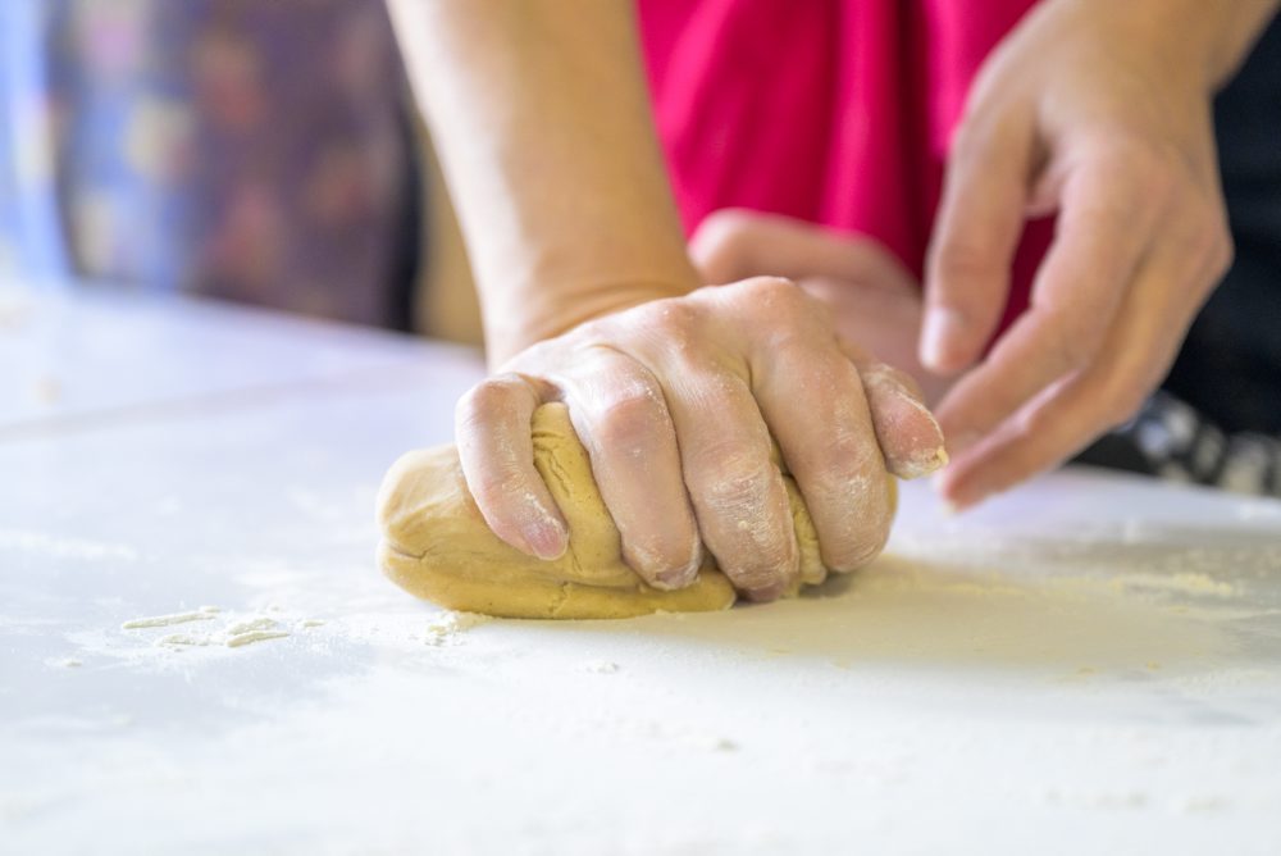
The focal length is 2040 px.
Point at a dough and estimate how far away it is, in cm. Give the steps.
Location: (520, 581)
Opposite edges: (378, 519), (824, 577)
Span in pixels = √((824 − 378)² + (577 − 519)²) = 450 px
True span ≈ 10.5 cm
Depth = focal length × true span ÷ span in pixels = 2040 × 10.5 ÷ 450 = 47.6 cm
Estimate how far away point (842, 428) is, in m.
0.470
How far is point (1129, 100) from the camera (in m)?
0.595
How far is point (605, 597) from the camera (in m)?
0.480
